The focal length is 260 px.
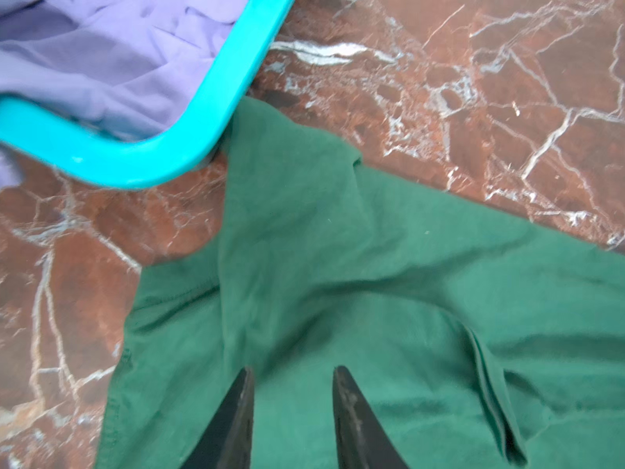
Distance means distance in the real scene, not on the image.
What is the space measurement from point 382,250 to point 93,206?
0.21 m

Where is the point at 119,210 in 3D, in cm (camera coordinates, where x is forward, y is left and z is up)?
(17.5, 13.6, 1.6)

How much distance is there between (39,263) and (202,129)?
0.17 m

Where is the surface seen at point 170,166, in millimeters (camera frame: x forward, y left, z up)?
(83, 47, 21)

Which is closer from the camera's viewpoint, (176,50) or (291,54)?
(176,50)

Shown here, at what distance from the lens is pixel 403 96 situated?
0.22 metres

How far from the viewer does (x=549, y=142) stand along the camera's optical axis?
0.24 metres

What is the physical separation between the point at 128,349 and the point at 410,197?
8.82 inches

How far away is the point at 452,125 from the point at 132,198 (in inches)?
10.10

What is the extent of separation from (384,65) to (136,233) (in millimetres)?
230

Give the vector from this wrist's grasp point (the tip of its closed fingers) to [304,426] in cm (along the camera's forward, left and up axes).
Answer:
(8.2, -0.2, -6.9)

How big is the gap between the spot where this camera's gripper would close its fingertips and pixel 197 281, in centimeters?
11.2

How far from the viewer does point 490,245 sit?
0.714 feet

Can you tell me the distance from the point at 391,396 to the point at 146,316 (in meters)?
0.17

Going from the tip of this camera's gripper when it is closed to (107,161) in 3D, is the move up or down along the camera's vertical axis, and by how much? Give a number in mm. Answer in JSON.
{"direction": "up", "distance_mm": 72}

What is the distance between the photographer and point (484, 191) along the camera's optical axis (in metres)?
0.22

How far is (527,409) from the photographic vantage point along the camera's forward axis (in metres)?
0.20

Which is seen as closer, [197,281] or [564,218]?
[197,281]

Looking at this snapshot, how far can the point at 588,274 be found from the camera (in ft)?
0.75

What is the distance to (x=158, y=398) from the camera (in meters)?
0.16

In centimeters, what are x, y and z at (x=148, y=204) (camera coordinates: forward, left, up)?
(17.9, 11.7, 2.0)

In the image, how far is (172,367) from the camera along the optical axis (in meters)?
0.17

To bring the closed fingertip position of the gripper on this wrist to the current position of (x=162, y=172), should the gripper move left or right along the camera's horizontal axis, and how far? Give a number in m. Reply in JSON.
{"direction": "left", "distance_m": 0.041}

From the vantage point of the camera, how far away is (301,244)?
181mm

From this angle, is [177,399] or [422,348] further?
[422,348]
